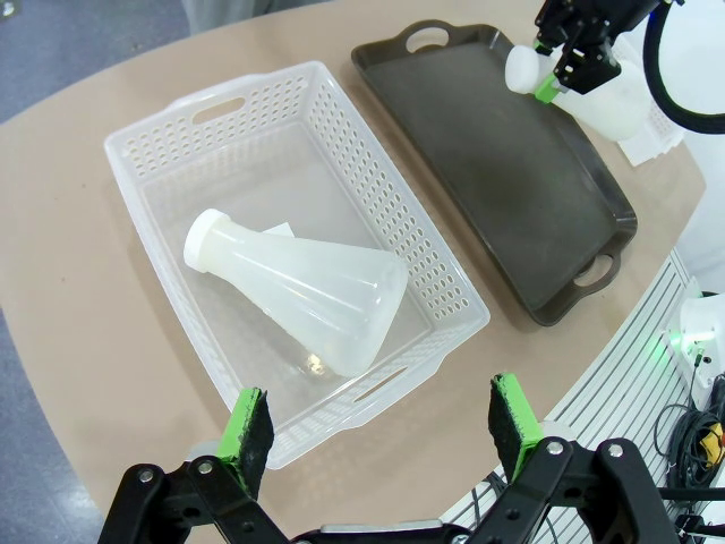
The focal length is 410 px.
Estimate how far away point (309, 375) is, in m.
0.35
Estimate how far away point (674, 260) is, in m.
0.78
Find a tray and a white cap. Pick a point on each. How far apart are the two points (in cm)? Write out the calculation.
Tray: at (535, 189), depth ≈ 48.4 cm
White cap: at (210, 215), depth ≈ 30.9 cm
Gap across the image ≈ 34.8 cm
Depth gap = 48.4 - 30.9 = 17.5 cm
Total distance = √(gap across the image² + depth gap²) = √(34.8² + 17.5²) = 39.0 cm
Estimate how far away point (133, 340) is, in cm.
31.3
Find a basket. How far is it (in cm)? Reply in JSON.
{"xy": [292, 158], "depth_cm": 39.9}
